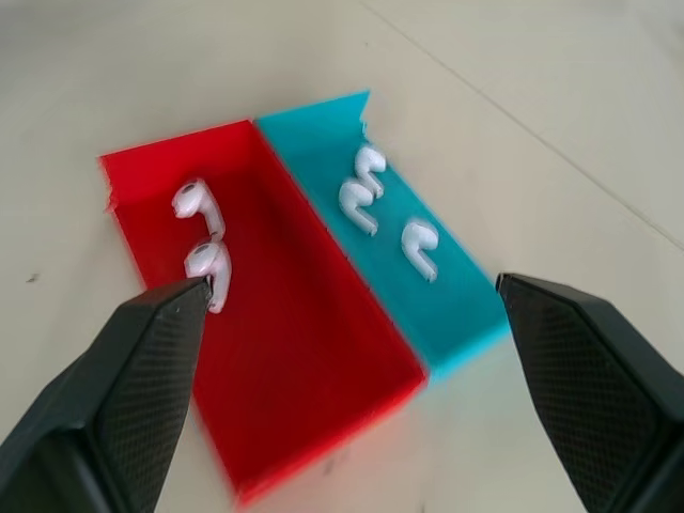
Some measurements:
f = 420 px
the surface at 516,337/the surface at 145,475 farther from lens = the surface at 516,337
the surface at 566,293 range from camera = 79mm
depth to the surface at 444,261 = 247mm
camera depth of the surface at 265,162 = 244mm
farther one between the surface at 410,390 and the surface at 584,377 = the surface at 410,390
